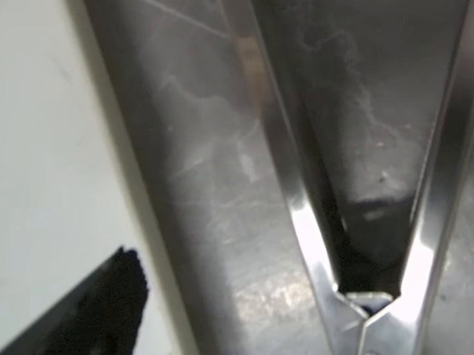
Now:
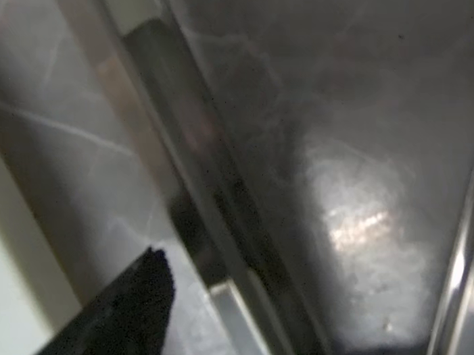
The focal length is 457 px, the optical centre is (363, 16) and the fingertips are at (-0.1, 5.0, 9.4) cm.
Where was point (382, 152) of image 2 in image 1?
[388, 24]
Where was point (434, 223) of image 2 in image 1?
[425, 84]
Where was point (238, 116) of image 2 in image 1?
out of view
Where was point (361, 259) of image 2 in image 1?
[366, 117]
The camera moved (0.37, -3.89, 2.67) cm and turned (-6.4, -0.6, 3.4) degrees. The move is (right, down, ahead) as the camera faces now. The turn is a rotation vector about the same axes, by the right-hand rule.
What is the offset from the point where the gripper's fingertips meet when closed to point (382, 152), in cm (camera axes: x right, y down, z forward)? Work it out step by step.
In image 1: (388, 24)
Lens distortion: small
With the camera's turn undone = (388, 24) rotated by (6.4, 0.6, -3.4) degrees = (392, -29)
Parallax in y = -29 − 152 = -181 px
Pixels from centre = -29 − 16 = -45 px
Depth = (focal length × move down − pixels from centre × move ahead) / parallax = (457 × (-3.89) − (-45) × 2.67) / (-181) = (-1777.73 − (-120.15)) / (-181) = -1657.58 / (-181) = 9.2 cm
Right of the camera = (x − centre x) × depth / focal length = (382 − 363) × 9.2 / 457 = 0.4 cm
Down from the camera = (y − centre y) × depth / focal length = (152 − 16) × 9.2 / 457 = 2.7 cm
From the fingertips = (right, down, depth) − fingertips = (0.4, 2.7, 9.2) − (-0.1, 5.0, 9.4) = (0.5, -2.3, -0.2) cm
Is that point where the fingertips would close? no
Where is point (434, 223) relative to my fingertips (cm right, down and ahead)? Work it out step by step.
In image 1: (425, 84)
Lens distortion: small
With the camera's turn undone = (425, 84) rotated by (6.4, 0.6, -3.4) degrees = (432, 29)
Parallax in y = 29 − 223 = -194 px
Pixels from centre = 29 − 16 = 13 px
Depth = (focal length × move down − pixels from centre × move ahead) / parallax = (457 × (-3.89) − 13 × 2.67) / (-194) = (-1777.73 − 34.71) / (-194) = -1812.44 / (-194) = 9.3 cm
Right of the camera ≈ 1.4 cm
Down from the camera ≈ 4.0 cm
From the fingertips = (right, down, depth) − fingertips = (1.4, 4.0, 9.3) − (-0.1, 5.0, 9.4) = (1.5, -1.0, -0.1) cm
Is that point where the fingertips would close? yes
